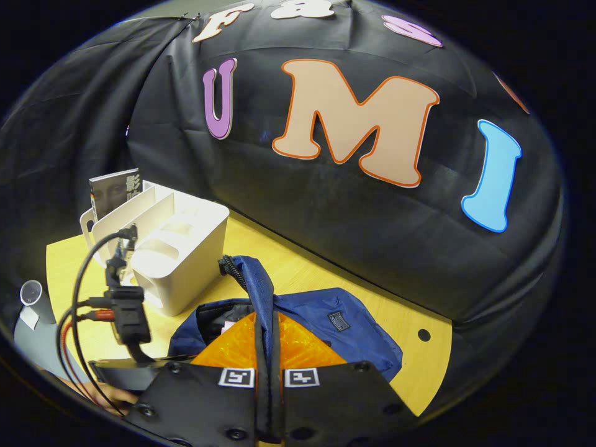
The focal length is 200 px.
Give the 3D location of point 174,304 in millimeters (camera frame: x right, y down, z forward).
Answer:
(-225, 174, 288)

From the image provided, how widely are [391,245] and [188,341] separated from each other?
0.494 metres

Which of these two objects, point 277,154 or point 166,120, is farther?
point 166,120

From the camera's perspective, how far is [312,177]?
19.12 inches

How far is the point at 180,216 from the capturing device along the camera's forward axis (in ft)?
1.211

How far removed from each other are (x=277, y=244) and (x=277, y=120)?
43.5cm

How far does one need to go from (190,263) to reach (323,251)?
403 millimetres

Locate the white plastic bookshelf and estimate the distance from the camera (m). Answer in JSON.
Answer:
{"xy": [169, 248], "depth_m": 0.306}

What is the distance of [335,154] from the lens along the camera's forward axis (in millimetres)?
419

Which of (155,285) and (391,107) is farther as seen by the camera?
(391,107)

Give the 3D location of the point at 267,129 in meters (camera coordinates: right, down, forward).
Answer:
(-0.069, -0.275, 0.453)

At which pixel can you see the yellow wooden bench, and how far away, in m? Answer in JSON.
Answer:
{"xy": [319, 272], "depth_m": 0.578}

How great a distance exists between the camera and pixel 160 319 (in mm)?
290

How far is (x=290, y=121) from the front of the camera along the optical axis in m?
0.412

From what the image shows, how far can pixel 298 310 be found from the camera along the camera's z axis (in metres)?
0.370

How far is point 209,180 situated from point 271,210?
0.303 metres

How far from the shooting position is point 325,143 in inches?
16.24

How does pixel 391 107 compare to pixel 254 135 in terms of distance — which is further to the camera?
pixel 254 135

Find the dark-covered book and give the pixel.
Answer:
(114,189)

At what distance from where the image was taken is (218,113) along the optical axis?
19.74 inches
